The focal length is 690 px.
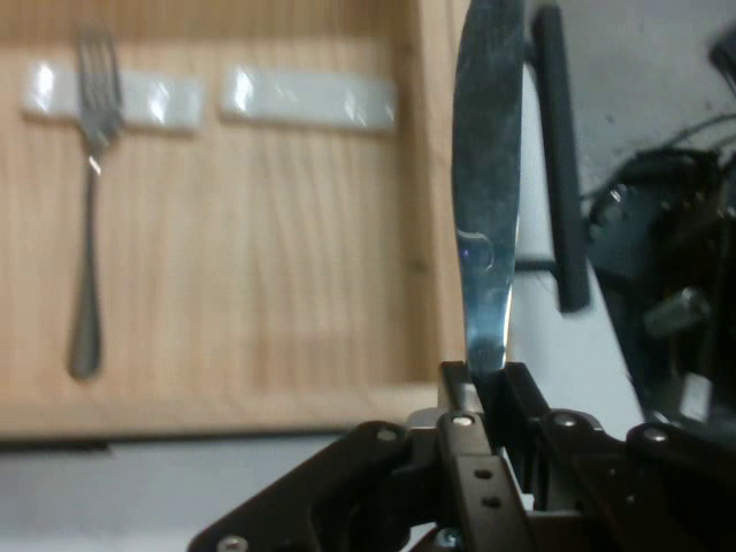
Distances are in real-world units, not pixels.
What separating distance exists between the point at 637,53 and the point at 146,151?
0.98m

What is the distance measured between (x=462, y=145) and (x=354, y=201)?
270 millimetres

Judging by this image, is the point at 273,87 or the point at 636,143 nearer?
the point at 273,87

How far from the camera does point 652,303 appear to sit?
81.9cm

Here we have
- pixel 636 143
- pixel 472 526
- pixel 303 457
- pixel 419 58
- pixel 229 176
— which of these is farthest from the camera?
pixel 636 143

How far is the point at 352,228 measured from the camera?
43.6 centimetres

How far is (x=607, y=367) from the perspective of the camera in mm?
417

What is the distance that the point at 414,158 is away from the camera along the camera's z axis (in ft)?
1.46

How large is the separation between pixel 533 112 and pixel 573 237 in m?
0.10

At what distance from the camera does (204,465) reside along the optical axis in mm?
405

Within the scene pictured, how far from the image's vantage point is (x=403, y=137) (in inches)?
17.61

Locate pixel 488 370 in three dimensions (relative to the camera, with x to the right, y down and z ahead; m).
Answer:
(0.030, 0.024, 0.175)

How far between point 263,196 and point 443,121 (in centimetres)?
14.0

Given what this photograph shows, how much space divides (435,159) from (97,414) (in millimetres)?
201

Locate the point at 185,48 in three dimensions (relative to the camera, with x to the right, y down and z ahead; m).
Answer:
(-0.121, -0.150, 0.462)

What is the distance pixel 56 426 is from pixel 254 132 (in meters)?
0.22

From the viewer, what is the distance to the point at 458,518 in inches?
4.03

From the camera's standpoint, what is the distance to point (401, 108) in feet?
1.46

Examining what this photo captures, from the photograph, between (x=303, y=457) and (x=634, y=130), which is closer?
(x=303, y=457)

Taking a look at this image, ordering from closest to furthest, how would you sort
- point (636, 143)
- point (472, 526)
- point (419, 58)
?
point (472, 526) → point (419, 58) → point (636, 143)

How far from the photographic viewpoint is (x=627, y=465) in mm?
114

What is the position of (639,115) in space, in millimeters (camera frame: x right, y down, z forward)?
(442, -261, 1144)

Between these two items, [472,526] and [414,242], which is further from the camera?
[414,242]
